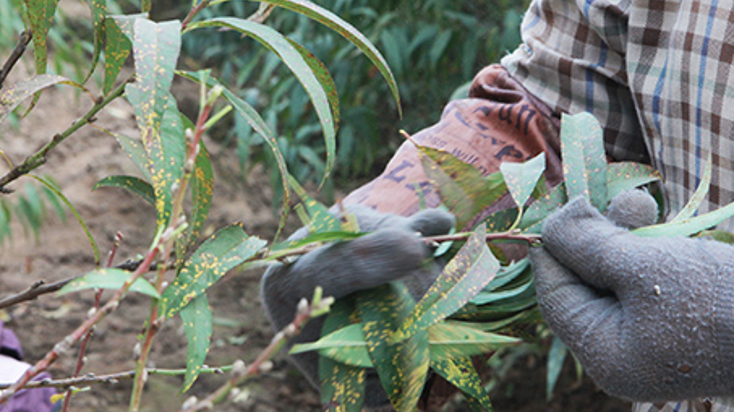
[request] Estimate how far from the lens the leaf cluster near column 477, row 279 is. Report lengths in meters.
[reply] About 0.756 m.
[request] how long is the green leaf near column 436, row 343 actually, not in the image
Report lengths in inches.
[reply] Maybe 4.7 in.
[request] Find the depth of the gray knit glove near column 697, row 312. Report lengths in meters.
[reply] Depth: 0.796 m.
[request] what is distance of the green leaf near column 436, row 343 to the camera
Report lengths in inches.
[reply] 31.9 in from the camera.
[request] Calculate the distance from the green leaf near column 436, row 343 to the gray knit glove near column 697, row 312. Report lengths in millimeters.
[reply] Roughly 137 mm.
